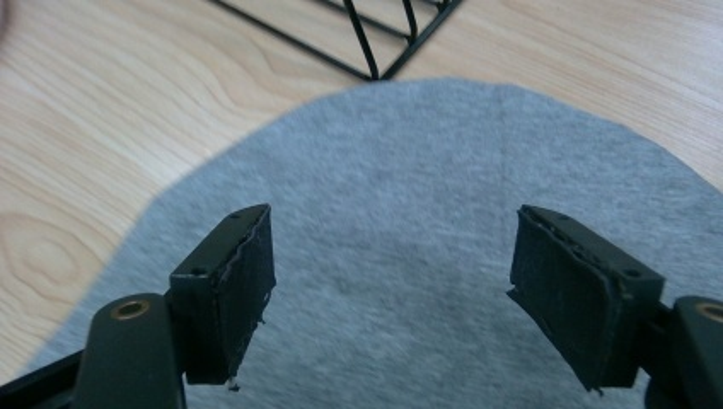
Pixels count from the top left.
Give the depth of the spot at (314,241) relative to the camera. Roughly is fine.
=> It's 137 mm away.
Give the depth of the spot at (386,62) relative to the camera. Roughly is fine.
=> It's 179 mm away.
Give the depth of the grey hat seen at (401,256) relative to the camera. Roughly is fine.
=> It's 132 mm away.
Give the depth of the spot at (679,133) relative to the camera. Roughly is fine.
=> It's 159 mm away.
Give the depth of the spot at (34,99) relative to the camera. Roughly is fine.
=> It's 172 mm away.
